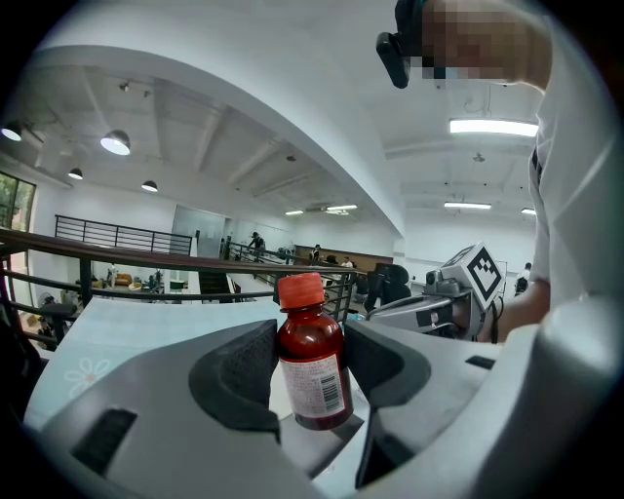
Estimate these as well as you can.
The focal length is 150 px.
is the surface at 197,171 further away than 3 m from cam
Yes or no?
yes
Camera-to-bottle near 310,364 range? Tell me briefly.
0.08 m from the camera.
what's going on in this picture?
a gripper is holding a small red bottle with a white label above a light-coloured surface, in a big white room with railings and ceiling lights.
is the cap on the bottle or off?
it's on
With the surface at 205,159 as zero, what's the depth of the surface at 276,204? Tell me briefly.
Around 2.45 m deeper.
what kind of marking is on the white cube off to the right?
a black and white square marker pattern
